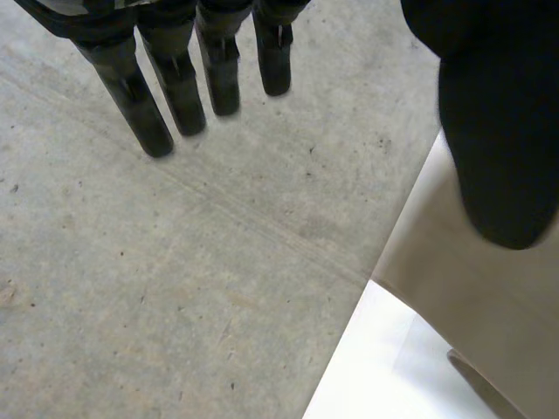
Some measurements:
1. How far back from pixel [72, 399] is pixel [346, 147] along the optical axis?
Depth difference is 0.122m.
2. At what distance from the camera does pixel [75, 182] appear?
Roughly 0.477m.
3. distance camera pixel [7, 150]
0.474m.
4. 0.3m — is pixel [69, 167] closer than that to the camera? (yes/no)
No.
